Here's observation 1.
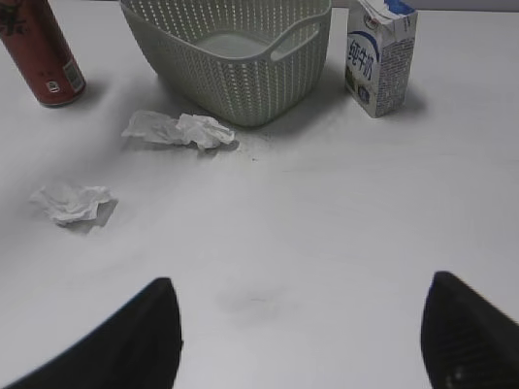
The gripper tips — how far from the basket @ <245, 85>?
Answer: About 347 mm from the basket @ <245, 85>.
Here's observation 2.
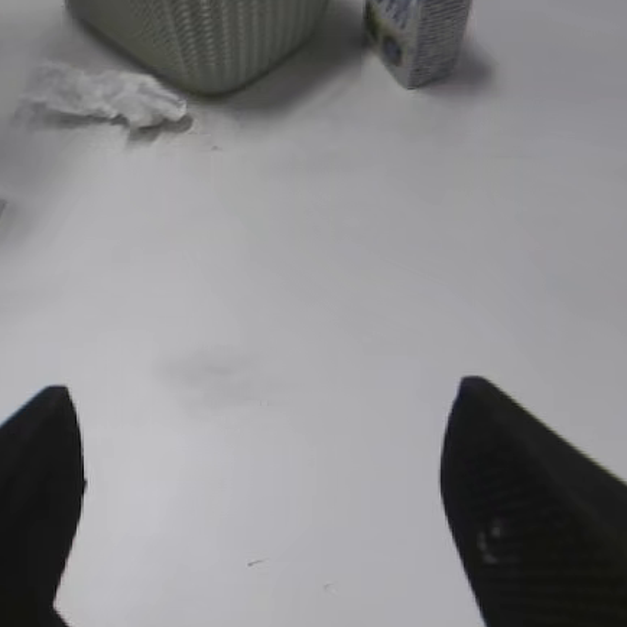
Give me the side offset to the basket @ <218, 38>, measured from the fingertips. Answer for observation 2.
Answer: That's 20 mm left.
